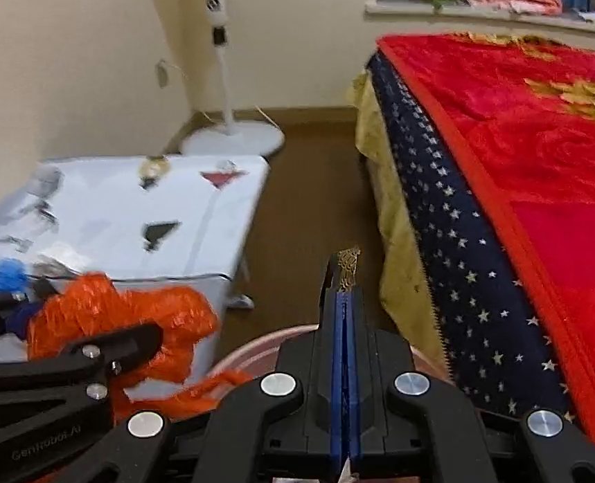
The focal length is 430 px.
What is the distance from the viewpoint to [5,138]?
25.83 inches

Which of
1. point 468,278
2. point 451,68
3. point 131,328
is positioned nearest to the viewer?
point 131,328

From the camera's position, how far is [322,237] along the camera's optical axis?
3.851ft

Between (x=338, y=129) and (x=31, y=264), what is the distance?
4.668 feet

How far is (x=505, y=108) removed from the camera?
0.534m

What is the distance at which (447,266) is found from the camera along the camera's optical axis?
38.4 centimetres

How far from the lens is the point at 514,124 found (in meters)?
0.470

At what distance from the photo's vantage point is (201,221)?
0.590 m

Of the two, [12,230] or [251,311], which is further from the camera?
[251,311]

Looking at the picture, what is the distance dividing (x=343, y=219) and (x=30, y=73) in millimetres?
918

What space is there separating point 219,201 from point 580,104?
23.94 inches

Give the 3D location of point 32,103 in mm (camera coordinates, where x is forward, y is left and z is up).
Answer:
(725, 559, 265)

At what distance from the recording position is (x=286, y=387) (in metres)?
0.083

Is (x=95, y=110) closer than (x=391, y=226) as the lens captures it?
No

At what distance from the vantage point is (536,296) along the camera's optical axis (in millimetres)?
261

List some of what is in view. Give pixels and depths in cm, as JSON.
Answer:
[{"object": "bin", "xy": [238, 353], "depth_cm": 40.9}]

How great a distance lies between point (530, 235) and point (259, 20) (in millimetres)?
1510

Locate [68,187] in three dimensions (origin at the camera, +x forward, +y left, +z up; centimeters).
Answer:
(71.5, 43.2, 9.1)
